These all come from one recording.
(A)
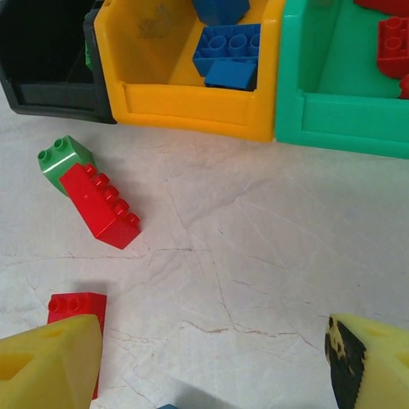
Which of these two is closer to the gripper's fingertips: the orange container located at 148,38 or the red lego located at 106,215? red lego
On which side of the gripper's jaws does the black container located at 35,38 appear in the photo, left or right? left
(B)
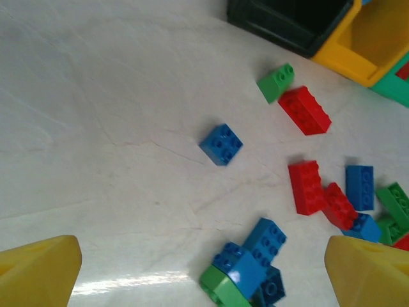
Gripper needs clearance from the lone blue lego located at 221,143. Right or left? left
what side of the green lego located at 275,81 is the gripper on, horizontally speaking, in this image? left
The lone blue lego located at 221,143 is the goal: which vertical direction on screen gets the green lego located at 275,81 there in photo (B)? down
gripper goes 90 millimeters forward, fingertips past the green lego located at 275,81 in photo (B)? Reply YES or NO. NO.
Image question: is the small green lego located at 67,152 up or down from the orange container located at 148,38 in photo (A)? down
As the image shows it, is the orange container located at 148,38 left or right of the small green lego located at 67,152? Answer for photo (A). right
